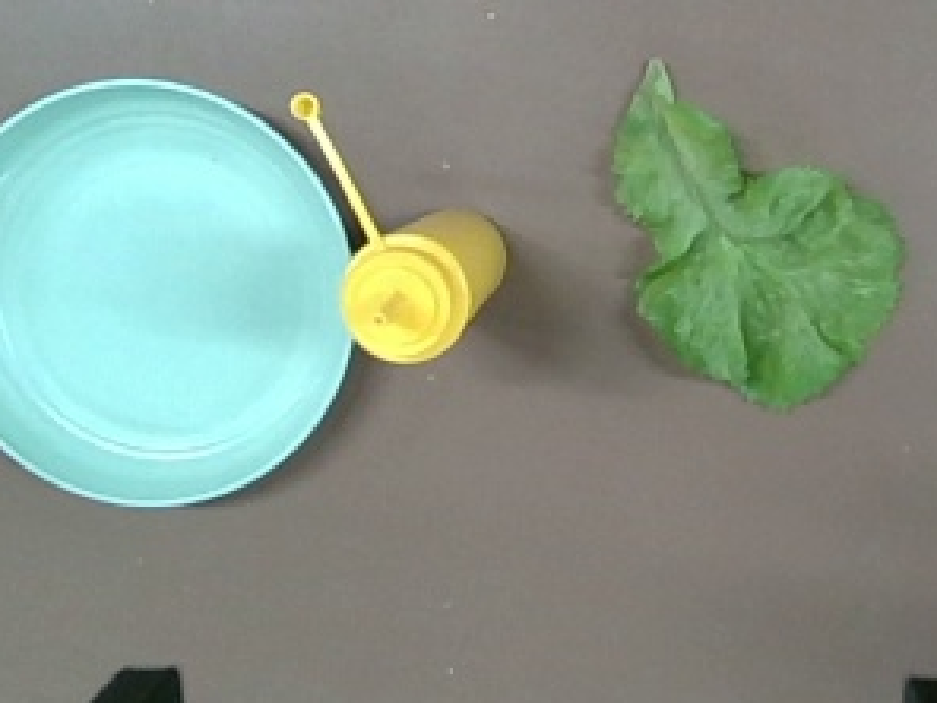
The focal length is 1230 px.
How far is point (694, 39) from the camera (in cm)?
57.6
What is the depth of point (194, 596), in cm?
60.1
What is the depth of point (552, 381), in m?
0.592
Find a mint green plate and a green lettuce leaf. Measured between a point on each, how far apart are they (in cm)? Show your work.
Mint green plate: at (137, 251), depth: about 57.6 cm
Green lettuce leaf: at (770, 286), depth: about 57.3 cm
Offset across the image: about 29.8 cm
Depth offset = 57.6 - 57.3 = 0.3 cm
Total distance = sqrt(offset across the image^2 + depth offset^2) = sqrt(29.8^2 + 0.3^2) = 29.8 cm
